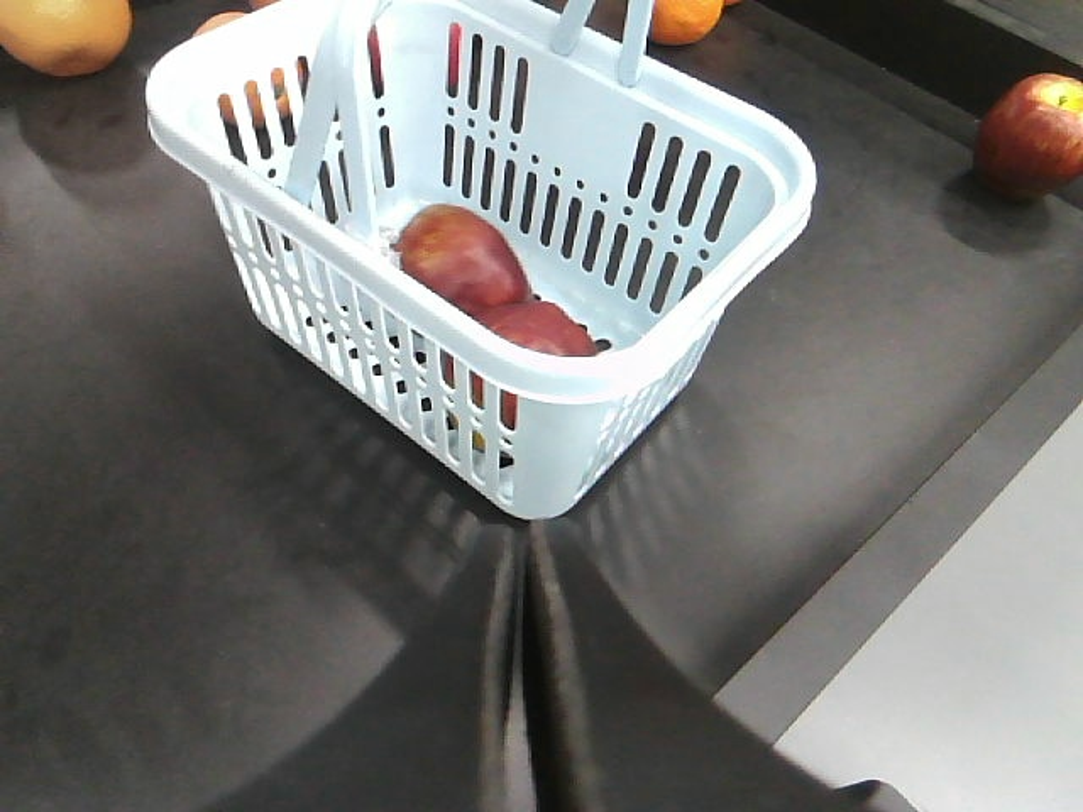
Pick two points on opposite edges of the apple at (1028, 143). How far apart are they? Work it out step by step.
Physical span ≈ 8.1 cm
Edges: (1028, 76), (1028, 200)
Apparent span = 200 − 76 = 124 px
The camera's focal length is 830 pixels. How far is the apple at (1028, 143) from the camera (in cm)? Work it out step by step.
Distance = focal length × physical span / apparent span = 830 × 8.1 / 124 = 54.2 cm
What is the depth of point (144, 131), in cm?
58.6
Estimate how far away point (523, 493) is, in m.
0.380
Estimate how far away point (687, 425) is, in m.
0.453
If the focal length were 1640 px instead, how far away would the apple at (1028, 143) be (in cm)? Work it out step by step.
Distance = focal length × physical span / apparent span = 1640 × 8.1 / 124 = 107.1 cm
